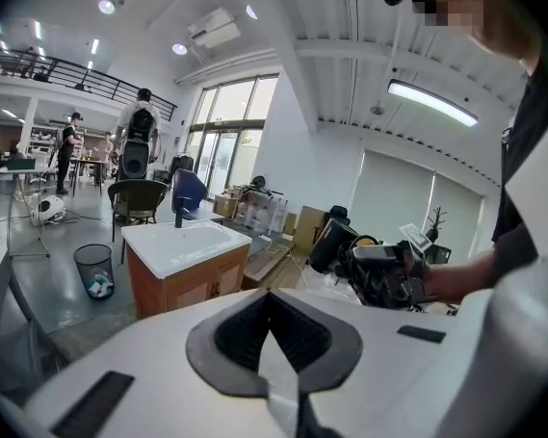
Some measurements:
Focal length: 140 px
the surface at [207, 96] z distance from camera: 423.2 centimeters
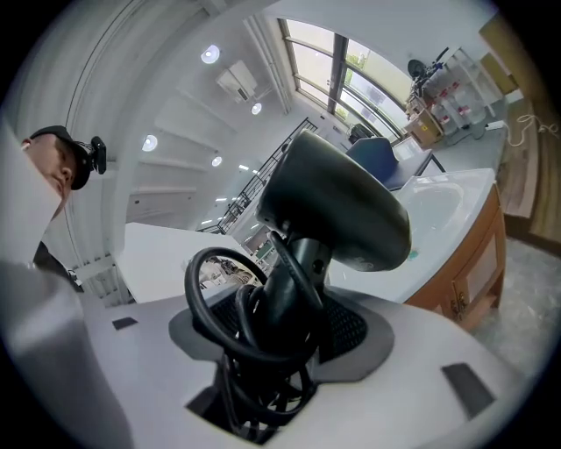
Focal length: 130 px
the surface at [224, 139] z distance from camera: 536.3 centimeters
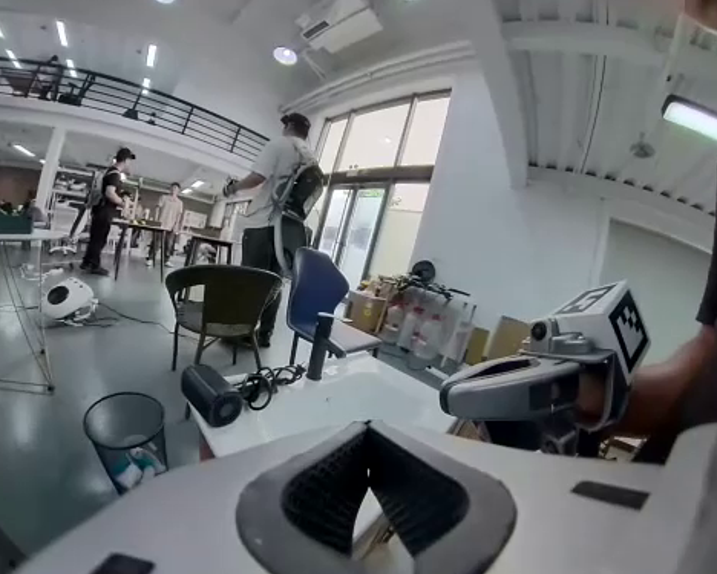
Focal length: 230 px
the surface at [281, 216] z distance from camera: 144.8 centimeters
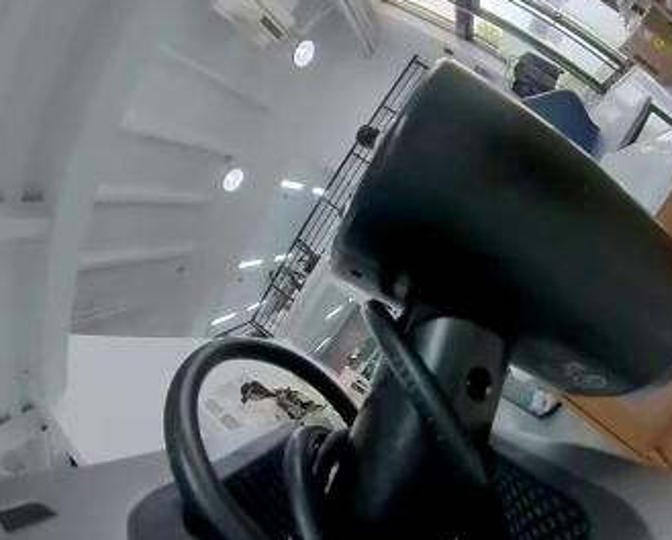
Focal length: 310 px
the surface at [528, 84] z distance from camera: 361.2 centimeters
